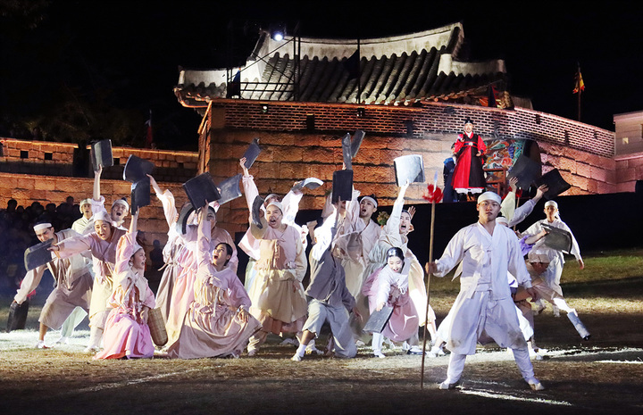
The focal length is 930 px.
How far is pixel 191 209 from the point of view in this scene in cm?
1016

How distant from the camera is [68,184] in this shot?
2053 cm

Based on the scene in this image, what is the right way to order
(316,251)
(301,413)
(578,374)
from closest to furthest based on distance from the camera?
(301,413)
(578,374)
(316,251)

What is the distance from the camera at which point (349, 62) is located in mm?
22578

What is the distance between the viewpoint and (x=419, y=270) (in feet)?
35.2

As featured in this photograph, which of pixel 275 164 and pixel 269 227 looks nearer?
pixel 269 227

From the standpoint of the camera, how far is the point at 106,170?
2098 cm

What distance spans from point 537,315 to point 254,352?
468 cm

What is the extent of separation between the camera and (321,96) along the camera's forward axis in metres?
22.4

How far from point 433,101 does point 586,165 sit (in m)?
4.85

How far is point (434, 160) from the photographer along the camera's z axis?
2139cm

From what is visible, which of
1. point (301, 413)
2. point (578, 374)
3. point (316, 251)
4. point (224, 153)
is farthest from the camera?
point (224, 153)

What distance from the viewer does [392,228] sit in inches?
414

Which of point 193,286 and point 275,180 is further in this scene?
point 275,180

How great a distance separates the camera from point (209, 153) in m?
20.4

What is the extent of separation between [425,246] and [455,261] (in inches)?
357

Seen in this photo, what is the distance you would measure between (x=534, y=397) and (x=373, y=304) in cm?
379

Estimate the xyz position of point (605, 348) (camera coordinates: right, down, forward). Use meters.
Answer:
(2.91, 1.44, 9.50)

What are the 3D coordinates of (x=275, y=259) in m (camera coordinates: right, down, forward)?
(-0.50, 0.56, 10.12)

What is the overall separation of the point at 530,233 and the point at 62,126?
1757 centimetres

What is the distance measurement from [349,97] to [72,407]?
17.0 m

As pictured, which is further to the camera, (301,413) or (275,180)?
(275,180)

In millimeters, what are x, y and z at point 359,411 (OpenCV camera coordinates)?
(247, 1330, 6043)
